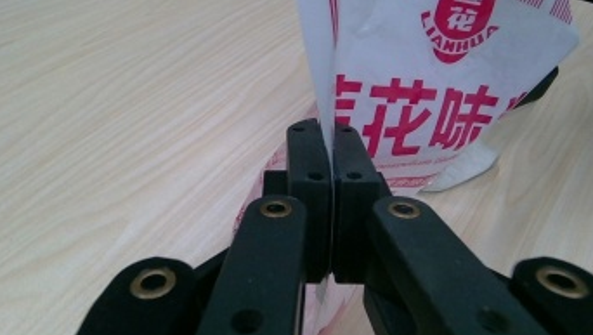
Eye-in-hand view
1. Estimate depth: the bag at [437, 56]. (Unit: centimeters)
About 12.4 centimeters.
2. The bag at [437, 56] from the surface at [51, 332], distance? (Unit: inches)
About 8.4 inches.
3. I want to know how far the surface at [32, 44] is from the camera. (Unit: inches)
About 13.5 inches.
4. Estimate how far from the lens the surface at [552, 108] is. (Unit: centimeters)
About 30.1 centimeters.
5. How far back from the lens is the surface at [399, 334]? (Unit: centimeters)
About 6.9 centimeters.
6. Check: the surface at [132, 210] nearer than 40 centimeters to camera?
Yep.
